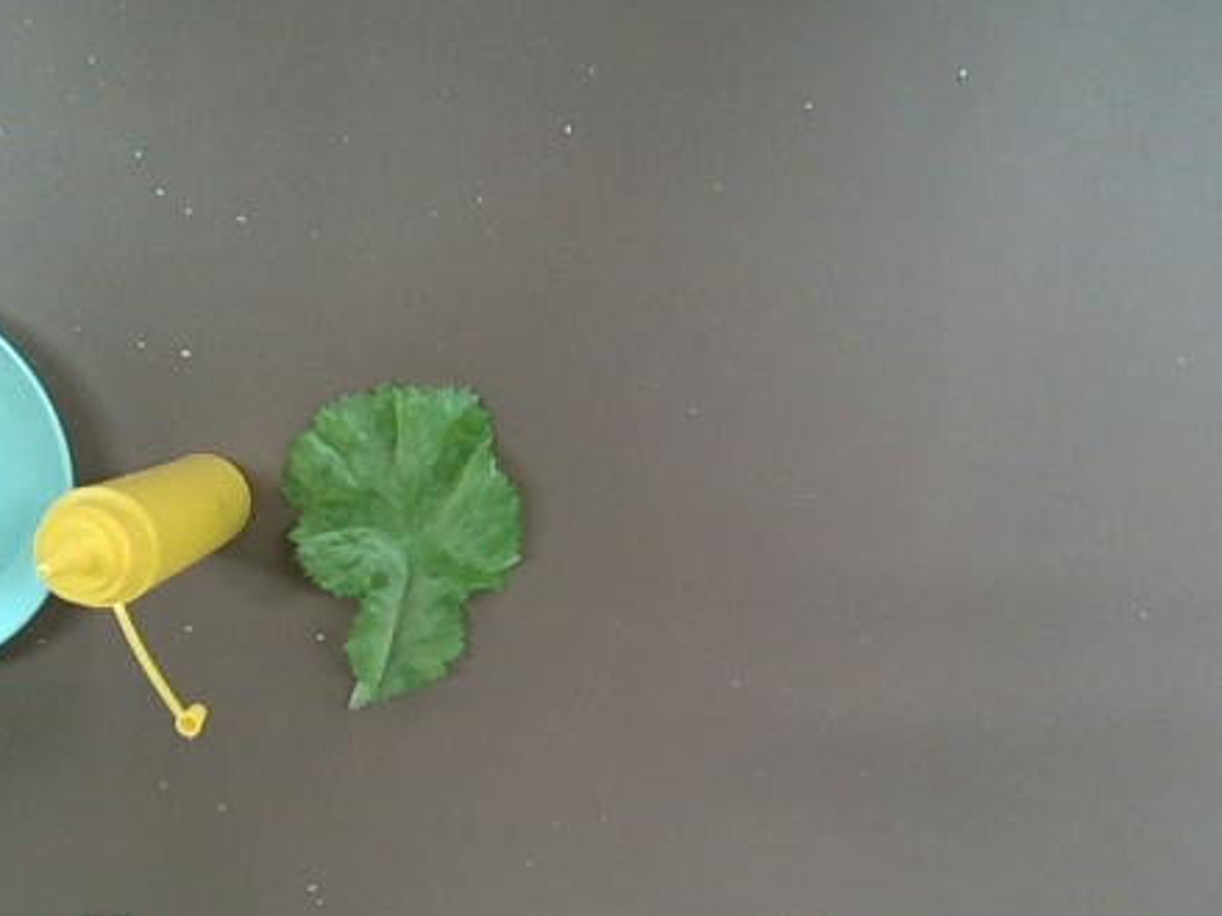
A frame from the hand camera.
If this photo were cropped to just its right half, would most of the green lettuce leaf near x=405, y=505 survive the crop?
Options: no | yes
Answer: no
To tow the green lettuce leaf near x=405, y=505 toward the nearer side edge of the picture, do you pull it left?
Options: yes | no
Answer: yes
